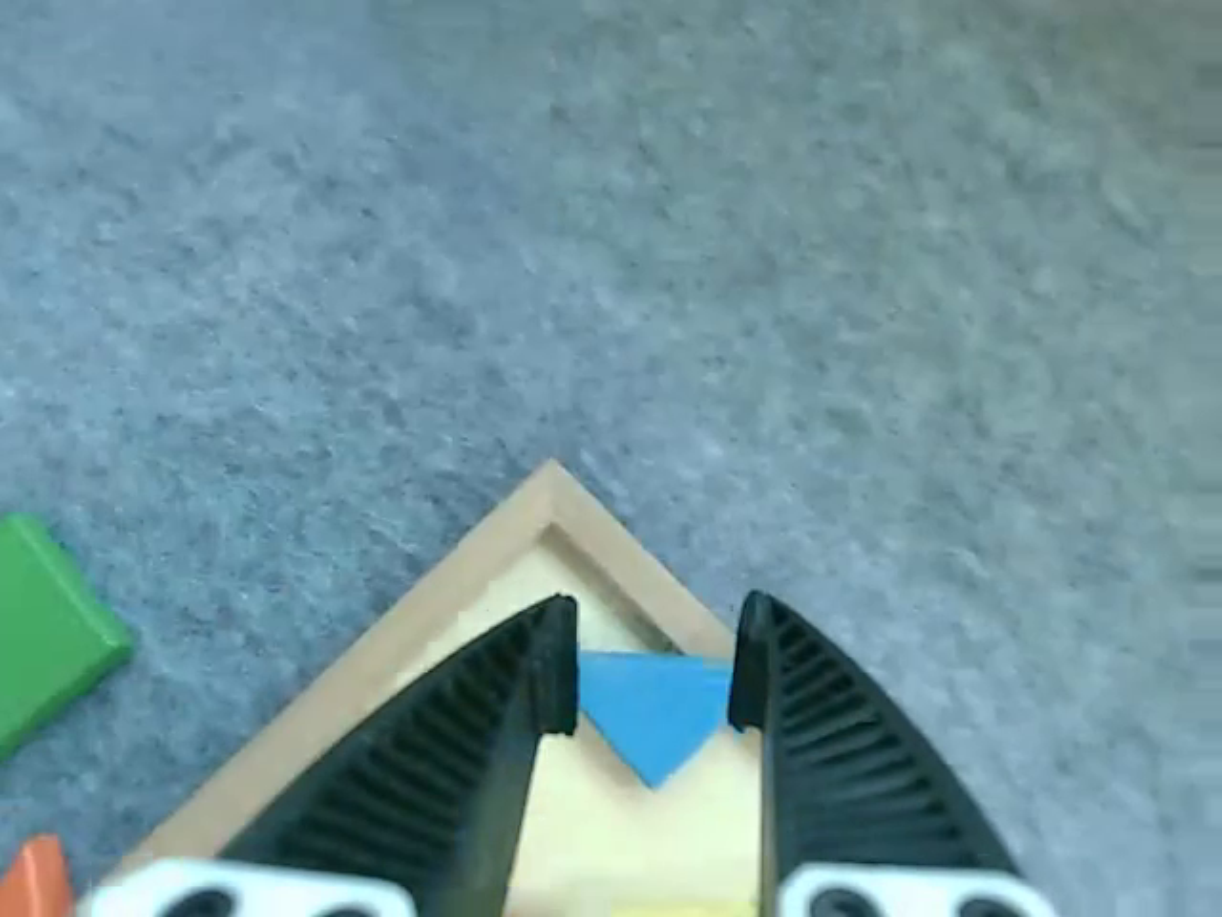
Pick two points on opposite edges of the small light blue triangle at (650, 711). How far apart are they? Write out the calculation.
Real span ≈ 2.4 cm
Opposite edges: (644, 783), (656, 654)
Span in pixels = √((656 - 644)² + (783 - 654)²) = 130 px
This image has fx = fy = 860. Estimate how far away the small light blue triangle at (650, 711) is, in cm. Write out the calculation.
Depth = focal length · real span / span in pixels = 860 · 2.4 / 130 = 15.9 cm
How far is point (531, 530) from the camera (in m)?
0.177
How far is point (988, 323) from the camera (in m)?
0.213
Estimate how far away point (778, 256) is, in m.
0.211
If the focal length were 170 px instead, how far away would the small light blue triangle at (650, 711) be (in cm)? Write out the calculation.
Depth = focal length · real span / span in pixels = 170 · 2.4 / 130 = 3.1 cm
